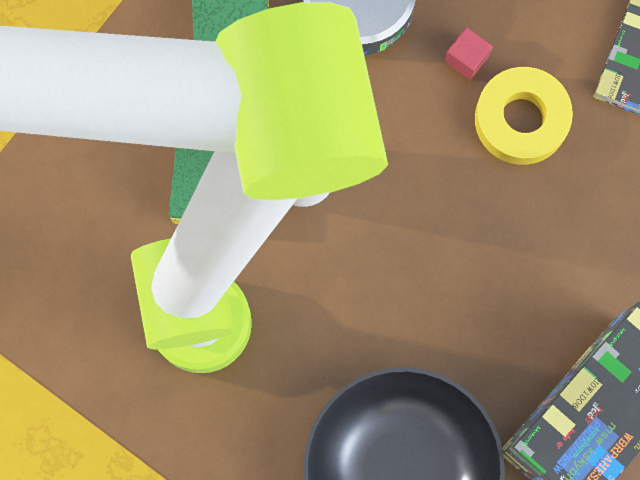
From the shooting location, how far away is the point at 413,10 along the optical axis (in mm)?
1046

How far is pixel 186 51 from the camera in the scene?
1.736 ft

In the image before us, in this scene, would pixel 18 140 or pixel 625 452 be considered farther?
pixel 18 140

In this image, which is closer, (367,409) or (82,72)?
(82,72)

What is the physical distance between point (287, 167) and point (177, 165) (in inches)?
20.66

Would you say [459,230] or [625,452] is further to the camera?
[459,230]

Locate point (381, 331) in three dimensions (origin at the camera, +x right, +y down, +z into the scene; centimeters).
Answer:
(4.5, 6.7, 102.2)

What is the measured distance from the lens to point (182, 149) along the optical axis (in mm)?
1020

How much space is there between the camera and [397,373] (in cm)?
97.6

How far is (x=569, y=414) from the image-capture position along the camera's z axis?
0.93 meters

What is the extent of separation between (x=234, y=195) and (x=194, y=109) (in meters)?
0.08

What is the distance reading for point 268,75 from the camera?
0.51 metres

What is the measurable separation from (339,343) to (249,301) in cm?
7.3

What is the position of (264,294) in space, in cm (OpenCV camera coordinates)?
(-4.1, 4.0, 102.8)

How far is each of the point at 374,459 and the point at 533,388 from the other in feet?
0.41

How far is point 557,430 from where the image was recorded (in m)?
0.93

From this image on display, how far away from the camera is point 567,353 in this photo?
40.10 inches

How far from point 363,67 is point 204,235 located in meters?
0.18

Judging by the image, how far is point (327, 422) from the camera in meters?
0.98

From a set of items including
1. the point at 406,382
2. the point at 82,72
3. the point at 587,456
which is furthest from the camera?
the point at 406,382

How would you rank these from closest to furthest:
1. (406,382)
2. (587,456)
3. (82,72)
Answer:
(82,72)
(587,456)
(406,382)

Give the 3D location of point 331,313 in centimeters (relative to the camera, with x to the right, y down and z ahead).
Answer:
(0.8, 5.4, 102.5)

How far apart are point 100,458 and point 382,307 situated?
2.512 feet
